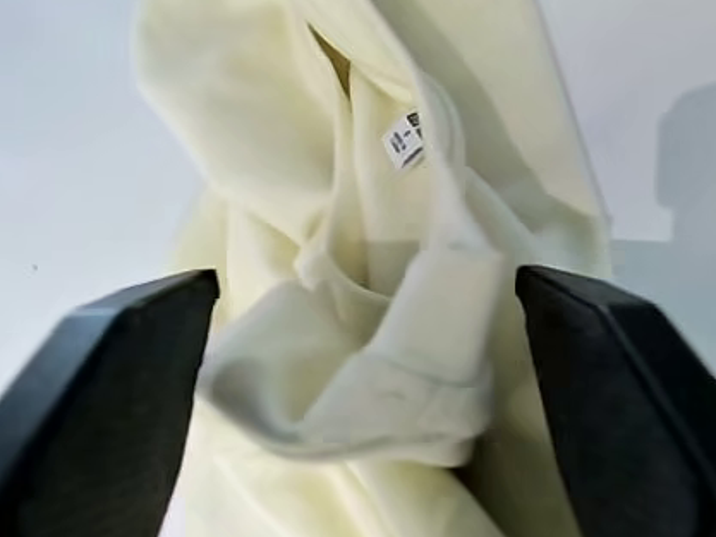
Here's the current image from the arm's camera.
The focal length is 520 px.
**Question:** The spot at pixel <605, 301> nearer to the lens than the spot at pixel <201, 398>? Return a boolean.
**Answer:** True

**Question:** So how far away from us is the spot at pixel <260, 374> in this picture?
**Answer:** It's about 93 millimetres away.

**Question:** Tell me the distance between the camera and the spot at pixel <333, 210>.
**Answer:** Its depth is about 126 millimetres.

